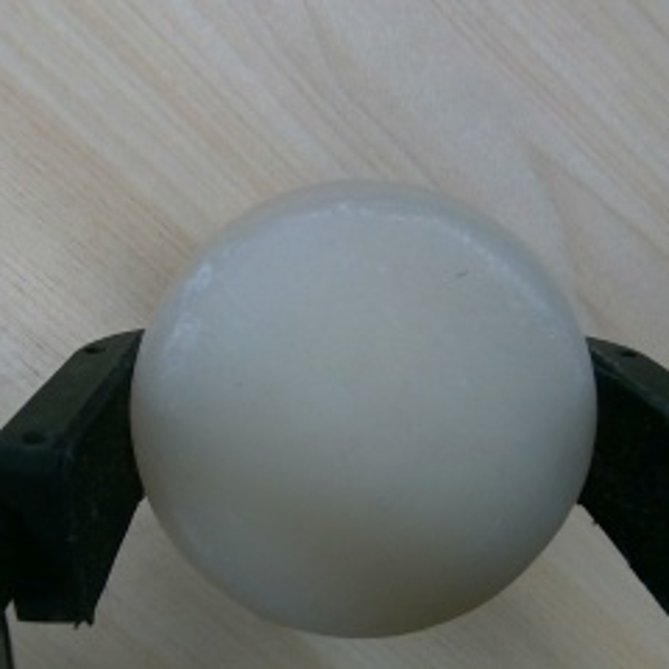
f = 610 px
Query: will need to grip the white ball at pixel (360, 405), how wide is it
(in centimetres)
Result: about 5.9 centimetres
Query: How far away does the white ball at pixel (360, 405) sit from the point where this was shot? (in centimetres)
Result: about 7.6 centimetres
